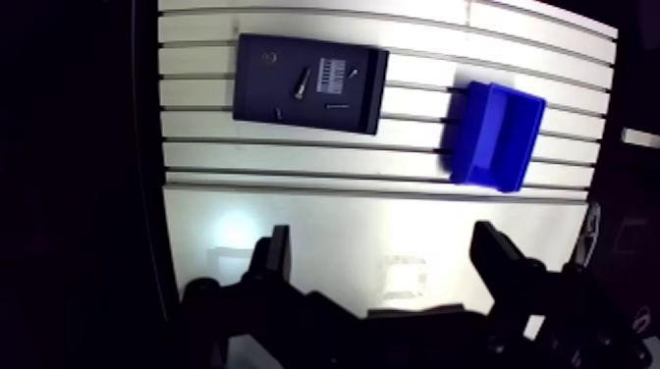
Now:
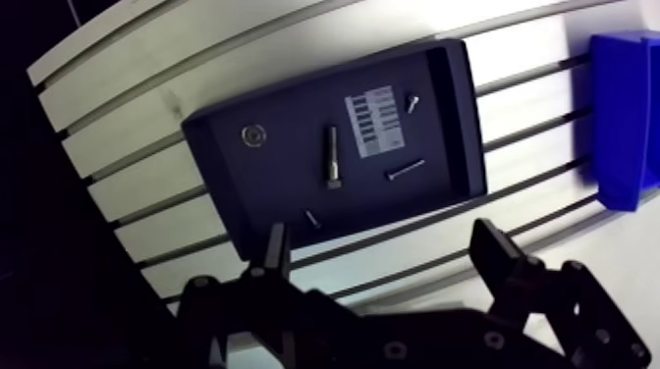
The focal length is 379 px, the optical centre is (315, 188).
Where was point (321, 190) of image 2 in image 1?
[290, 98]
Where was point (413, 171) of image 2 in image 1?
[341, 110]
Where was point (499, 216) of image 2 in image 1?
[382, 161]
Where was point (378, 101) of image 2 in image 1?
[337, 66]
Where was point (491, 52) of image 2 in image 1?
[405, 66]
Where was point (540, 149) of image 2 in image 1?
[419, 131]
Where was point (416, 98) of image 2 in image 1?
[356, 71]
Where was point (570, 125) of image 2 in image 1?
[443, 125]
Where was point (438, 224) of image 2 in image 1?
[344, 149]
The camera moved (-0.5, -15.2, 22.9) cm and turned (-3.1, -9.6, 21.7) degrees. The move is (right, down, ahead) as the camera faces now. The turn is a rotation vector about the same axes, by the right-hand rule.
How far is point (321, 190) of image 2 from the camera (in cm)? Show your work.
Match in image 1: (290, 98)
Lens distortion: small
Corrected for the turn = (290, 98) rotated by (3.1, 9.6, -21.7) degrees = (316, 81)
Parallax in y = 81 − 190 = -109 px
Pixels from centre = 81 − 188 = -107 px
Depth = (focal length × move down − pixels from centre × move ahead) ÷ parallax = (379 × (-15.2) − (-107) × 22.9) ÷ (-109) = (-5760.8 − (-2450.3)) ÷ (-109) = -3310.5 ÷ (-109) = 30.4 cm
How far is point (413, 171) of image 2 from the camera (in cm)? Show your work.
Match in image 1: (341, 110)
Lens distortion: small
Corrected for the turn = (341, 110) rotated by (3.1, 9.6, -21.7) degrees = (369, 71)
Parallax in y = 71 − 171 = -100 px
Pixels from centre = 71 − 188 = -117 px
Depth = (focal length × move down − pixels from centre × move ahead) ÷ parallax = (379 × (-15.2) − (-117) × 22.9) ÷ (-100) = (-5760.8 − (-2679.3)) ÷ (-100) = -3081.5 ÷ (-100) = 30.8 cm
